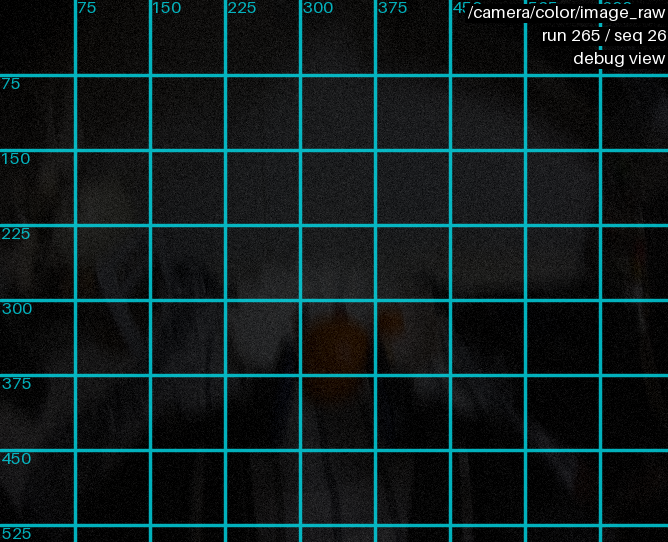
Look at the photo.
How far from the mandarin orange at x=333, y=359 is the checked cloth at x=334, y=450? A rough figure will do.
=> ~18 cm
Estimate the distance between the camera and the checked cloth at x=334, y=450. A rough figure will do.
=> ~22 cm
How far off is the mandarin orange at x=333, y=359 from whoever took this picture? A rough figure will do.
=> ~11 cm
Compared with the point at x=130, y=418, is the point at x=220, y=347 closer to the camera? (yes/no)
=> no
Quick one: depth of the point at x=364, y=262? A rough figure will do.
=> ~44 cm
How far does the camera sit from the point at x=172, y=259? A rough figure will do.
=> ~42 cm
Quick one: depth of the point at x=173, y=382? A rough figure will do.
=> ~27 cm
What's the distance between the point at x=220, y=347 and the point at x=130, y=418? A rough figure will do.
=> ~17 cm
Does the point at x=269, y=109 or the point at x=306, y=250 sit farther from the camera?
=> the point at x=306, y=250
